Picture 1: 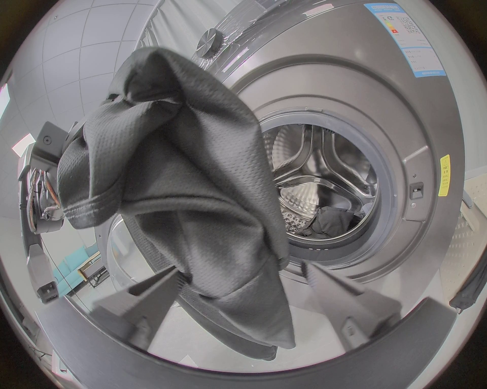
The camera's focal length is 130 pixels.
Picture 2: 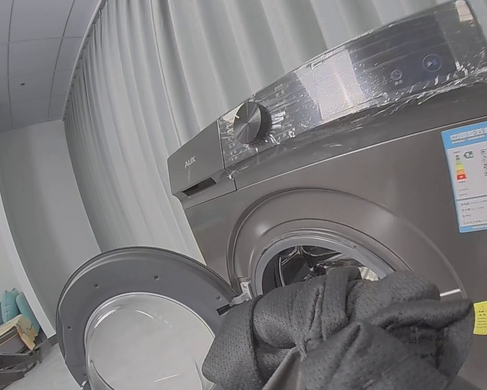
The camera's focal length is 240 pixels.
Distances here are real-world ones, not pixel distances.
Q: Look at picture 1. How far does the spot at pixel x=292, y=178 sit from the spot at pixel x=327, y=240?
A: 288 mm
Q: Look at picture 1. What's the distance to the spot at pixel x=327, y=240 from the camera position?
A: 288 mm
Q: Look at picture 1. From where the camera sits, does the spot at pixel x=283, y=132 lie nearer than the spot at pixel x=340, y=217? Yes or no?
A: no
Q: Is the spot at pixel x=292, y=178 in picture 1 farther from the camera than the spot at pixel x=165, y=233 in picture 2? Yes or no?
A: no
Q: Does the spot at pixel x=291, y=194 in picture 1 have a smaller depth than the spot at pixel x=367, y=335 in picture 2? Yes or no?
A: no
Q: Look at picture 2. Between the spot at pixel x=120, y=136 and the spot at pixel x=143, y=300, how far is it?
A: 1864 mm
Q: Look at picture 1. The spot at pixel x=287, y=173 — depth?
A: 513 mm
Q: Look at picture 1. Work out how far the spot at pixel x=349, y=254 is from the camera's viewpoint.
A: 193 mm
